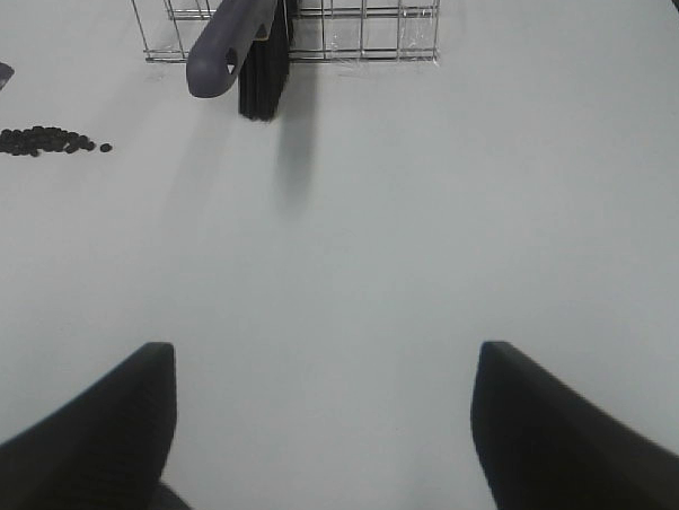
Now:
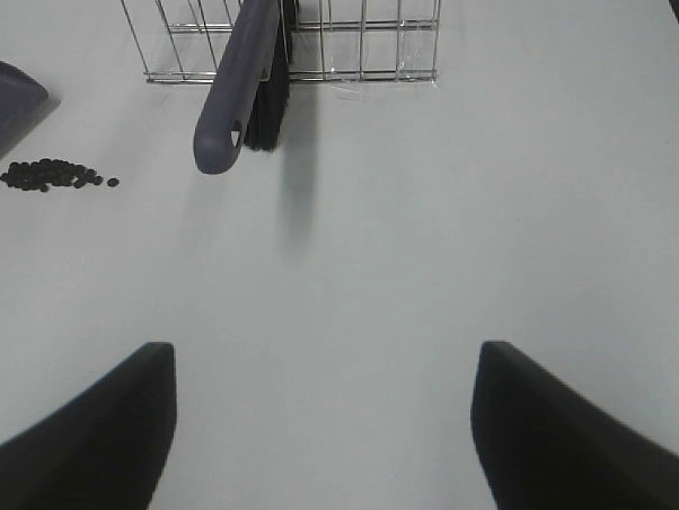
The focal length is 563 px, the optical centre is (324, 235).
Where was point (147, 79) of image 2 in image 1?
[146, 58]
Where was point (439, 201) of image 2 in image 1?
[441, 166]
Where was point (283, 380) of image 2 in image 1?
[275, 335]
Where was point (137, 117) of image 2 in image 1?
[134, 91]
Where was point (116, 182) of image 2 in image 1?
[109, 147]
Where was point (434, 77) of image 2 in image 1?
[436, 56]
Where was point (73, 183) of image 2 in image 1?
[65, 148]
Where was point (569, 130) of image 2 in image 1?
[573, 102]
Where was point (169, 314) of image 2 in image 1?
[157, 270]
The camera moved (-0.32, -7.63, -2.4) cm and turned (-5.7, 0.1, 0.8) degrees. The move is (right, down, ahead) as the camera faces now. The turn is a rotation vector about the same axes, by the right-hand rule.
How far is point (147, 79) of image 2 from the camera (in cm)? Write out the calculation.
In image 1: (146, 58)
Lens distortion: small
With the camera's turn undone = (146, 58) rotated by (5.7, -0.1, -0.8) degrees = (135, -3)
Shift in y = -3 - 79 = -82 px
Pixels from centre = -3 - 235 = -238 px
Depth = (focal length × move down - pixels from centre × move ahead) / shift = (563 × (-7.63) - (-238) × (-2.4)) / (-82) = (-4295.69 - 571.2) / (-82) = -4866.89 / (-82) = 59.4 cm
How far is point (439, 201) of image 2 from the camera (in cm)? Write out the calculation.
In image 1: (441, 166)
Lens distortion: small
With the camera's turn undone = (441, 166) rotated by (5.7, -0.1, -0.8) degrees = (441, 107)
Shift in y = 107 - 201 = -94 px
Pixels from centre = 107 - 235 = -128 px
Depth = (focal length × move down - pixels from centre × move ahead) / shift = (563 × (-7.63) - (-128) × (-2.4)) / (-94) = (-4295.69 - 307.2) / (-94) = -4602.89 / (-94) = 49.0 cm
